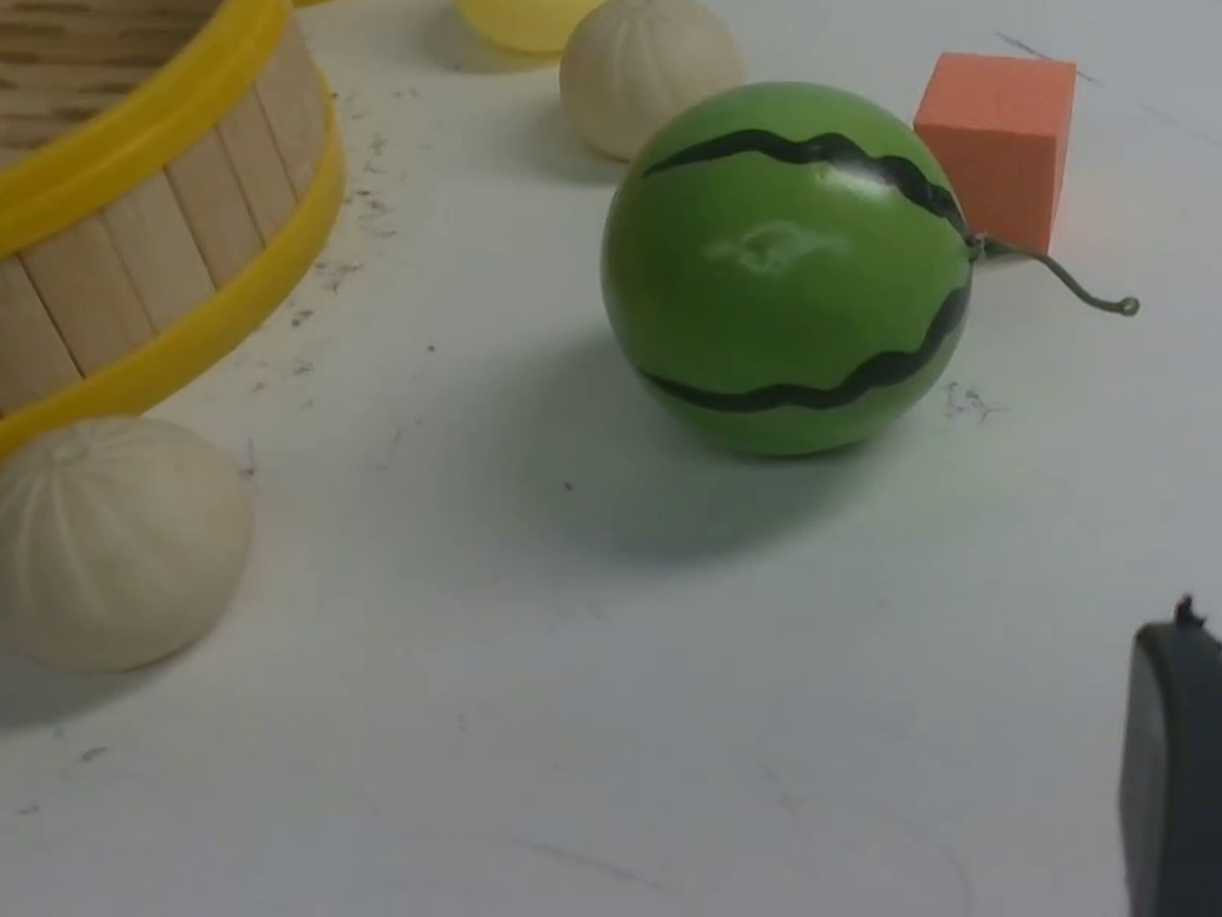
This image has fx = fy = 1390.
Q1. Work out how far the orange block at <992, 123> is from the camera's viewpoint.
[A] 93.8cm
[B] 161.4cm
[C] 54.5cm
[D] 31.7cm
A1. [D]

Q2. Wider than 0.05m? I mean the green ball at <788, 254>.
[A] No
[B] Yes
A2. [B]

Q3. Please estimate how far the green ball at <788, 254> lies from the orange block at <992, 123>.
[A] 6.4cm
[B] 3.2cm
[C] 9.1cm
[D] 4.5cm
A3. [C]

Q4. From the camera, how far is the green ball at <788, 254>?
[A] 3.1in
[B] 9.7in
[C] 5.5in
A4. [B]

